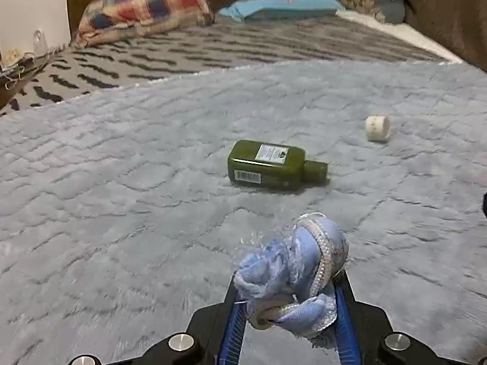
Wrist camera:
If the camera's near clipping plane were pushed steadily outward, which of the crumpled light-blue wad or the dark green bottle near (274,166) would get clipped first? -> The crumpled light-blue wad
Suppose a cable pulls the crumpled light-blue wad and the dark green bottle near (274,166) toward the lens at the same speed. Does the dark green bottle near (274,166) arrive first? -> No
